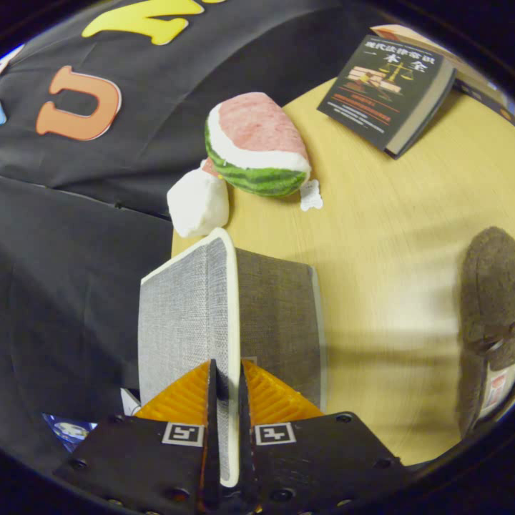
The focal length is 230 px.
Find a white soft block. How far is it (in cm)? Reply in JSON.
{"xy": [197, 203], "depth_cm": 41.6}
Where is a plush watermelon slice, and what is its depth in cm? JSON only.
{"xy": [258, 142], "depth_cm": 27.7}
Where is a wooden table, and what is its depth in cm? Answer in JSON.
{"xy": [386, 237], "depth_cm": 23.0}
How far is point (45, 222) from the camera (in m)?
0.695
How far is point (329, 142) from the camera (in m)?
0.316
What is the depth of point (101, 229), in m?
0.854
